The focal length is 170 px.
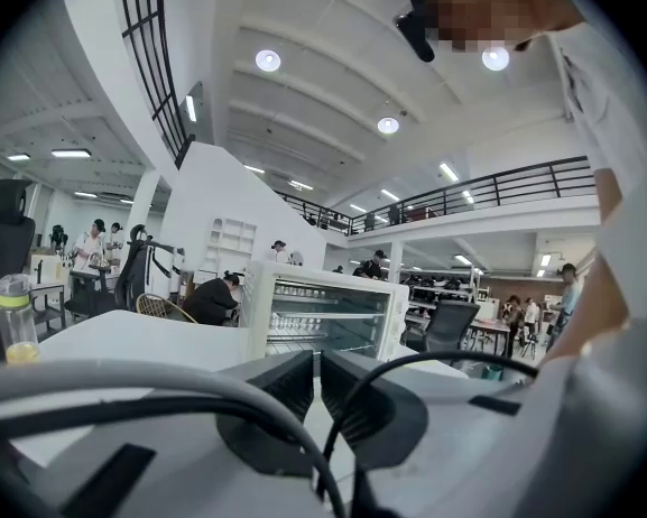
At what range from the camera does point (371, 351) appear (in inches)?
17.75

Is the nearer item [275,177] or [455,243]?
[455,243]

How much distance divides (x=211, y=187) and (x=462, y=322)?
4.740 metres

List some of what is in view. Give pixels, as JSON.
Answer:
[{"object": "oven", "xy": [329, 313]}]

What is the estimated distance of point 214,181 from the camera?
317.6 cm

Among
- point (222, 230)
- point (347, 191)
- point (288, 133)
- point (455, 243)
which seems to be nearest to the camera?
point (222, 230)

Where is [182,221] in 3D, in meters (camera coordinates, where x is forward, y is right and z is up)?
(2.855, -2.943, 0.815)

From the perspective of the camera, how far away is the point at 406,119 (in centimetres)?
414.2

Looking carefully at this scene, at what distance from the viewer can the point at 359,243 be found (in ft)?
19.554

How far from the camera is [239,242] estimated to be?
338.8cm

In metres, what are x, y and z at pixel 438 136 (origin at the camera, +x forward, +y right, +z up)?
(3.717, 3.312, 3.506)

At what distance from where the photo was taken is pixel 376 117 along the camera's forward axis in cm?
444.8

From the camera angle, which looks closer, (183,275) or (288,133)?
(183,275)

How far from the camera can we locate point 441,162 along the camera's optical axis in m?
4.221

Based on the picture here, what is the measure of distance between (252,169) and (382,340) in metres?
8.964

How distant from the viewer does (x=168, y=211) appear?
2735 millimetres

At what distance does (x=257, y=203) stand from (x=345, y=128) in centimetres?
428.9

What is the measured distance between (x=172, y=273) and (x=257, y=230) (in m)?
1.938
